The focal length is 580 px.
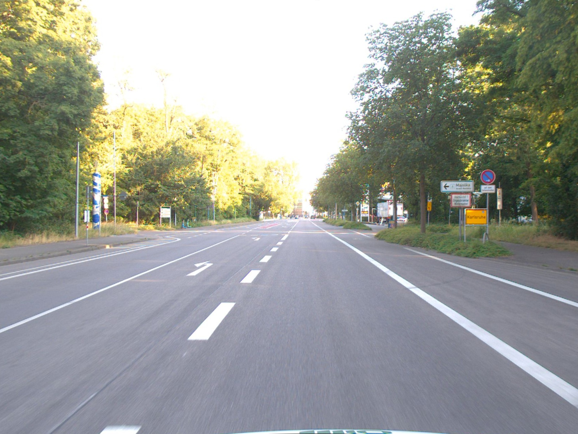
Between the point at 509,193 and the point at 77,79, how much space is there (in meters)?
46.3

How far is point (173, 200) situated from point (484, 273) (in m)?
54.2

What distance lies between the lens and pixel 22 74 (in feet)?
108

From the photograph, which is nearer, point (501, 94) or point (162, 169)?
point (501, 94)

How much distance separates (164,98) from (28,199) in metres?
45.0

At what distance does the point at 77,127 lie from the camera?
114ft

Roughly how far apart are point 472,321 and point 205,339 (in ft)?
13.3

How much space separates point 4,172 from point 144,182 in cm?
3597

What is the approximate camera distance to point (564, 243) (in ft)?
95.2

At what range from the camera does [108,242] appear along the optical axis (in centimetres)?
3813

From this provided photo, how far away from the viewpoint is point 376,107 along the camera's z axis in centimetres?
3020

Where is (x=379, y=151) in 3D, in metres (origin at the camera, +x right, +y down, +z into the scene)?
(4.63, -3.21, 29.73)

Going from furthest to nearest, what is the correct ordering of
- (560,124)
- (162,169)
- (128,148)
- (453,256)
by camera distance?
(128,148) → (162,169) → (453,256) → (560,124)

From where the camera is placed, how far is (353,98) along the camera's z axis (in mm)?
31544

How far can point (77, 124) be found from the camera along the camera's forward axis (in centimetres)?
3141

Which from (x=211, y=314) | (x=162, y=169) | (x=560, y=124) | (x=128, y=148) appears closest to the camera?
(x=211, y=314)

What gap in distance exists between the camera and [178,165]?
6739 cm

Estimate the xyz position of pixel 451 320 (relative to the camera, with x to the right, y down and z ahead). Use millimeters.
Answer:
(2442, 1489, 8697)

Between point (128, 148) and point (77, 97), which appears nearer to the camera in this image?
point (77, 97)

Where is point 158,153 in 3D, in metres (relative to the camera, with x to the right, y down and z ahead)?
(-15.21, -7.13, 68.92)

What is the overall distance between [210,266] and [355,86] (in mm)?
17858

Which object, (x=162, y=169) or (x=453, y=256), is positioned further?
(x=162, y=169)

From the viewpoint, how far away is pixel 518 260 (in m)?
20.9
